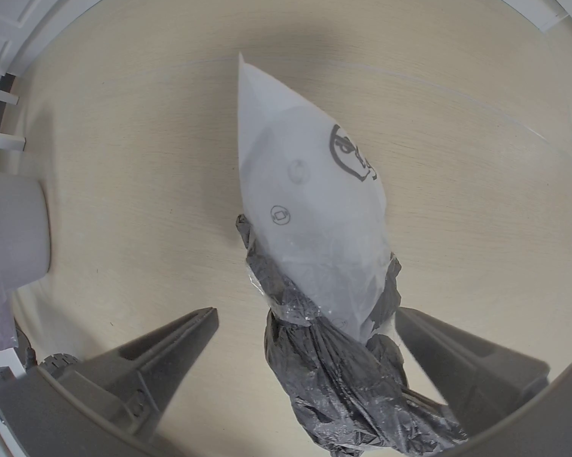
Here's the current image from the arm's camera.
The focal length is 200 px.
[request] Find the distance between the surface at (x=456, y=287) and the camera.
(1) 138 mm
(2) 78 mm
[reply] 1
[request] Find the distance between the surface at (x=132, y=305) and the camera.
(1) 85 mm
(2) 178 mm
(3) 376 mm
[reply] 2
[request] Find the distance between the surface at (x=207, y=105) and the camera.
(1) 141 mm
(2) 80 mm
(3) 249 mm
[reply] 1
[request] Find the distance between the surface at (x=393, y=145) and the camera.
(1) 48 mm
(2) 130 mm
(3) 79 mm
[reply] 2
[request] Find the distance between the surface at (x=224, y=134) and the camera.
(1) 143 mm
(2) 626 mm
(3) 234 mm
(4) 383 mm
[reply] 1
